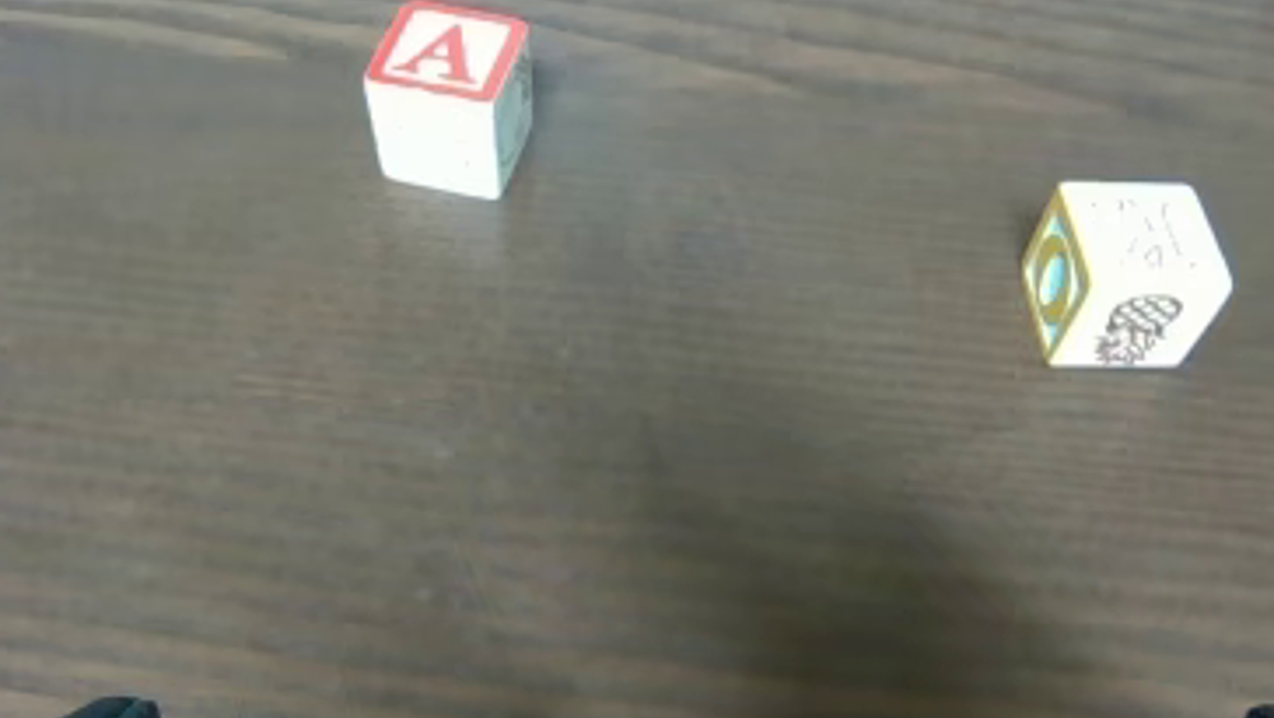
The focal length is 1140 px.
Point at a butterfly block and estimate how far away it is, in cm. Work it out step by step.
Position in the image: (1125, 281)
Opposite edges: (1023, 274), (1226, 274)
Span in the image = 1226 - 1023 = 203 px
Physical span ≈ 4.3 cm
Depth = focal length × physical span / span in the image = 1140 × 4.3 / 203 = 24.1 cm
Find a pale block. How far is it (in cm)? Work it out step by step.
Position in the image: (449, 71)
Opposite edges: (430, 187), (466, 9)
Span in the image = √((466 - 430)² + (187 - 9)²) = 182 px
Physical span ≈ 4.2 cm
Depth = focal length × physical span / span in the image = 1140 × 4.2 / 182 = 26.3 cm
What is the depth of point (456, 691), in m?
0.203
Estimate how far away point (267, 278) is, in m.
0.253
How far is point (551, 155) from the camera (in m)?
0.281
